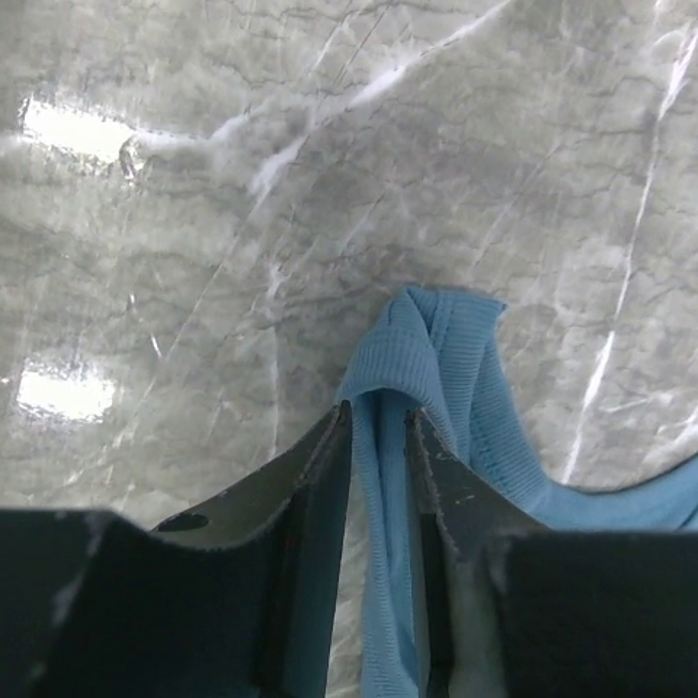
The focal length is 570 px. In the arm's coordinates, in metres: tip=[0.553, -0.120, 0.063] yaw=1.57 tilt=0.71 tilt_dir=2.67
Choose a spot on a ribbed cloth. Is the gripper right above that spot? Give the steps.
Ribbed cloth: at (429, 356)
Going straight down, the gripper lands at: (361, 401)
Error right in the image ≈ 0.023 m
Error up in the image ≈ 0.010 m
Image right, in the arm's axes = (cos(yaw), sin(yaw)) = (cos(1.57), sin(1.57)) = (0.001, 1.000)
Image up, in the arm's axes = (-sin(yaw), cos(yaw)) = (-1.000, 0.001)
Move = error right × image right + error up × image up = 0.023 × (0.001, 1.000) + 0.010 × (-1.000, 0.001) = (-0.010, 0.023) m
Target = tip + move = (0.553, -0.120) + (-0.010, 0.023) = (0.543, -0.097) m
Distance to move = √((-0.010)² + 0.023²) = 0.025 m
Lined up (within 0.02 m)? 0.025 ≥ 0.02, so no
